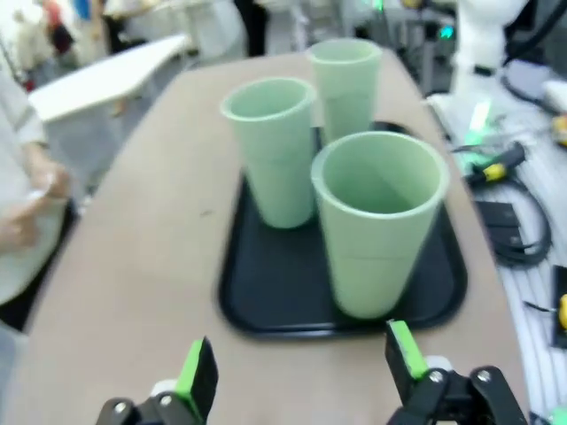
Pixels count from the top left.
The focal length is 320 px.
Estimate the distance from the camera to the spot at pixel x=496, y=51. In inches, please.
21 inches.
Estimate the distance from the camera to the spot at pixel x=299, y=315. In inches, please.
12 inches.
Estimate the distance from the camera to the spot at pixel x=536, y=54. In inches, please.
57 inches.
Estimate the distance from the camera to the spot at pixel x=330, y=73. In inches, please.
14 inches.
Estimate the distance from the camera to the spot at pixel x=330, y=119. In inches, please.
16 inches.
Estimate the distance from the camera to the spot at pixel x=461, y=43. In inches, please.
23 inches.
